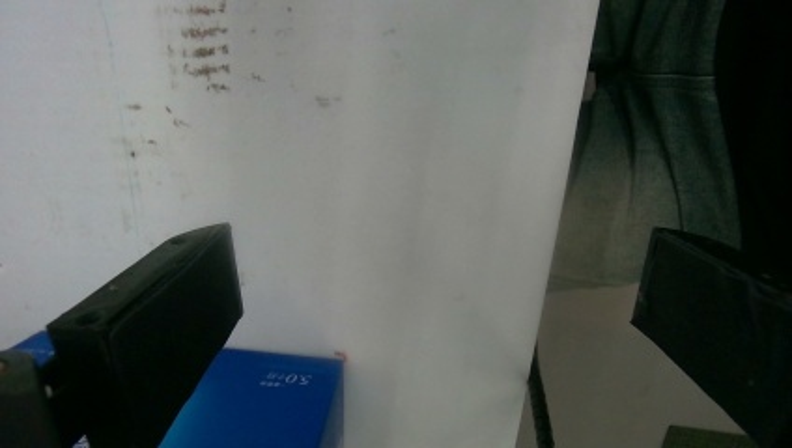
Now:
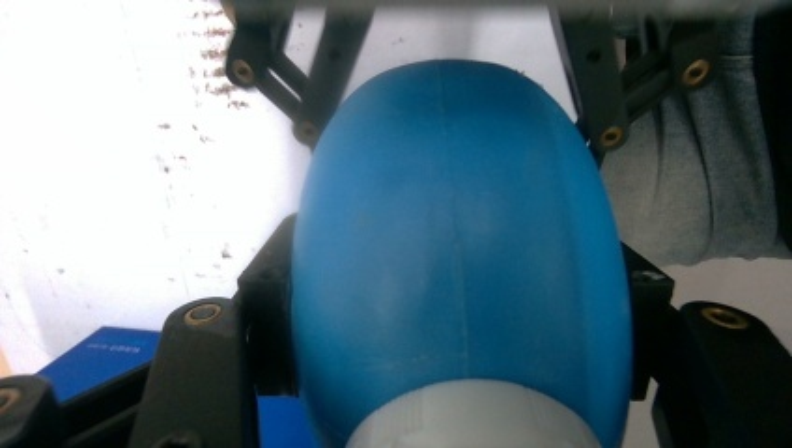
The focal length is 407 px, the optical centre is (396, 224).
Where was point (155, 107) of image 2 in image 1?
[127, 86]
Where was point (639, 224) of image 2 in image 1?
[614, 237]
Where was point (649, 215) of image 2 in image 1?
[623, 228]
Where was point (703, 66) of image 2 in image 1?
moved
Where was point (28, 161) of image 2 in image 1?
out of view
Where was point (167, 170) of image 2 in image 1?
[133, 155]
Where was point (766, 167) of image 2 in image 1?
[730, 182]
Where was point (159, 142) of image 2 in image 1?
[127, 124]
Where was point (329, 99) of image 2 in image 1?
moved
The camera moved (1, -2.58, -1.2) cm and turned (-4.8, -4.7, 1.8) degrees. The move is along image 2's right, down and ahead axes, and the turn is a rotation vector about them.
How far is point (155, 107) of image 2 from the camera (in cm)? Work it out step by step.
Same point in image 1: (127, 86)
Lens distortion: small
Corrected for the turn = (127, 86) rotated by (4.8, 4.7, -1.8) degrees = (161, 63)
Parallax in y = 63 - 107 = -44 px
Pixels from centre = 63 - 224 = -161 px
Depth = (focal length * move down - pixels from centre * move ahead) / parallax = (407 * (-2.58) - (-161) * (-1.2)) / (-44) = (-1050.06 - 193.2) / (-44) = -1243.26 / (-44) = 28.3 cm
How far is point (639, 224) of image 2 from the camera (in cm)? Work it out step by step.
Same point in image 1: (614, 237)
Lens distortion: small
Corrected for the turn = (614, 237) rotated by (4.8, 4.7, -1.8) degrees = (659, 195)
Parallax in y = 195 - 224 = -29 px
Pixels from centre = 195 - 224 = -29 px
Depth = (focal length * move down - pixels from centre * move ahead) / parallax = (407 * (-2.58) - (-29) * (-1.2)) / (-29) = (-1050.06 - 34.8) / (-29) = -1084.86 / (-29) = 37.4 cm
